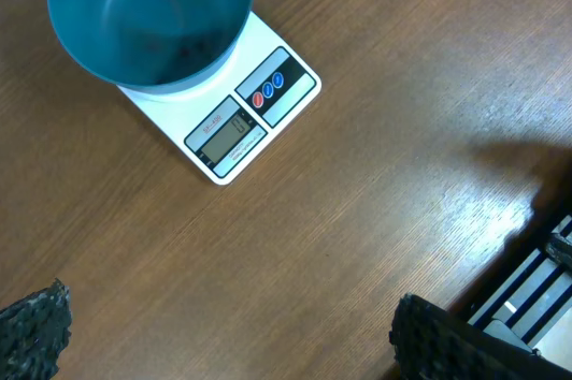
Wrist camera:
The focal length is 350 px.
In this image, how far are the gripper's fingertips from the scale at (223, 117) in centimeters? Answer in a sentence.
The gap between the jaw tips and the scale is about 27.8 cm.
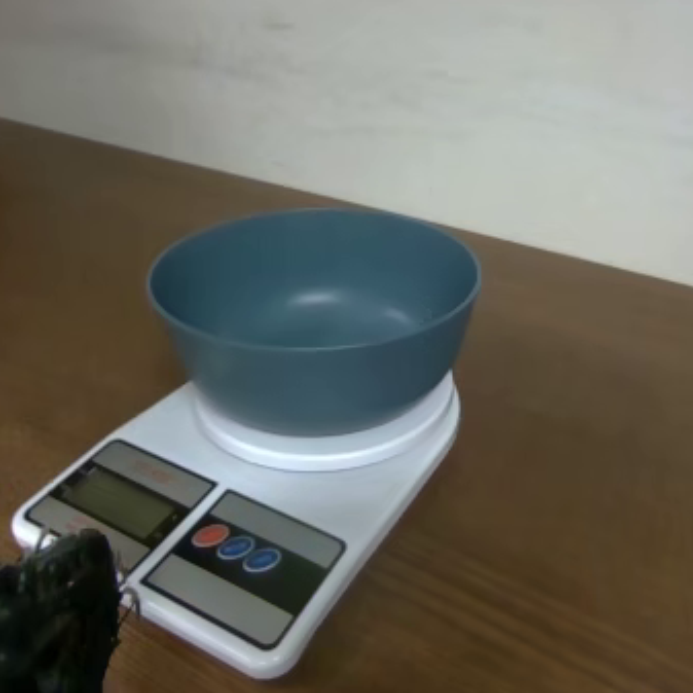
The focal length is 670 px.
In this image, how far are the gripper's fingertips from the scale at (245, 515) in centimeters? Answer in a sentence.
The gap between the jaw tips and the scale is about 23.4 cm.
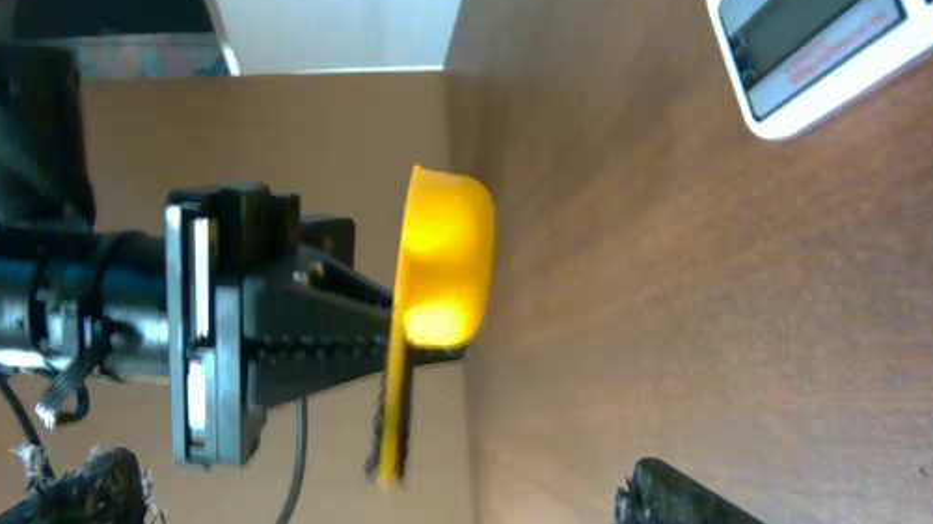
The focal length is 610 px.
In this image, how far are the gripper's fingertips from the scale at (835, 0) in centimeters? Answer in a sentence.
The gap between the jaw tips and the scale is about 21.6 cm.
